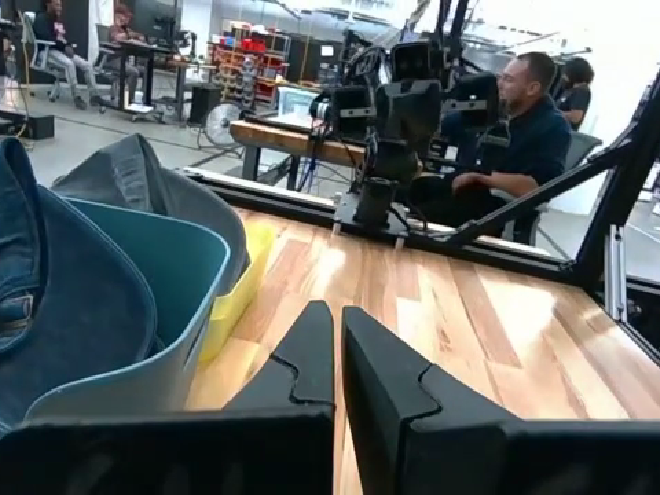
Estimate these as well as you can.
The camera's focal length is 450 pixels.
The camera's distance to point (226, 183) comes out to 0.832 m.
The camera's distance to point (127, 99) comes out to 4.723 m.
The camera's distance to point (609, 338) comes out to 0.590 m.
